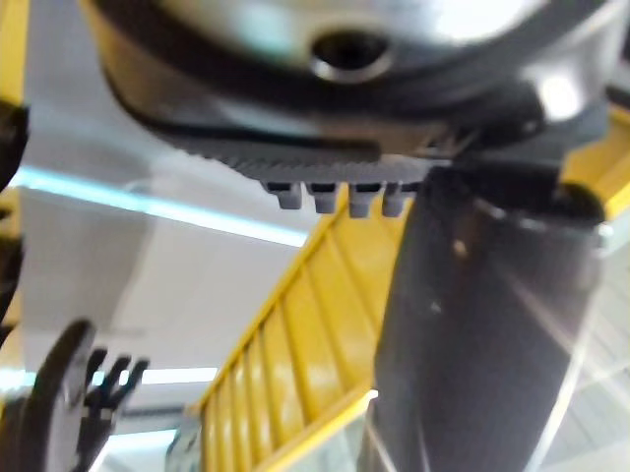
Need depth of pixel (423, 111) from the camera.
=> 4.8 centimeters
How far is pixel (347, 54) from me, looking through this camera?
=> 4.4 centimeters
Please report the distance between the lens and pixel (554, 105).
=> 4.6 centimeters
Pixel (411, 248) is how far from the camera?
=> 6.1 centimeters
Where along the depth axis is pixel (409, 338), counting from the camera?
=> 6.1 centimeters
